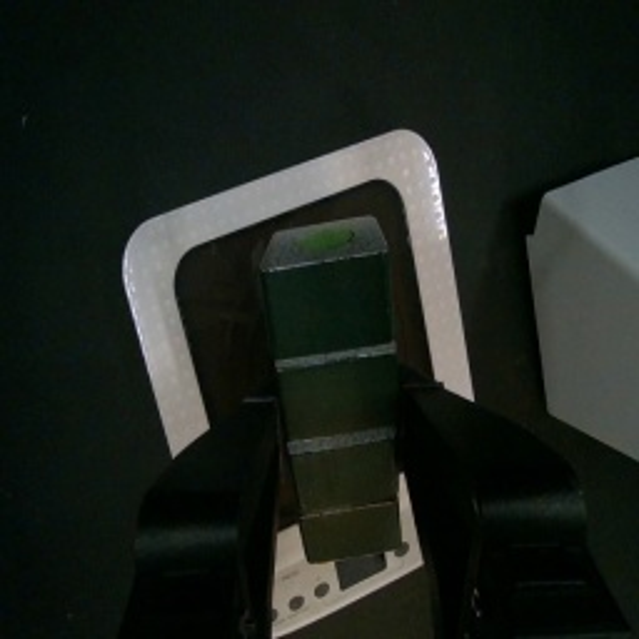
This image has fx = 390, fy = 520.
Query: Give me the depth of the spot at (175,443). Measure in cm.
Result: Roughly 19.9 cm from the viewpoint.
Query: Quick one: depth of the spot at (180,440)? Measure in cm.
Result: About 20.0 cm from the camera.
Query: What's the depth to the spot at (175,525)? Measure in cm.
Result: The camera is 7.0 cm from the spot at (175,525).
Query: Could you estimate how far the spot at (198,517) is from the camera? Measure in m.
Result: The camera is 0.070 m from the spot at (198,517).
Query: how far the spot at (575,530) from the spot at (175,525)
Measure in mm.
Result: Approximately 74 mm.
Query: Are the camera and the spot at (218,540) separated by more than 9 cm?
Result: No
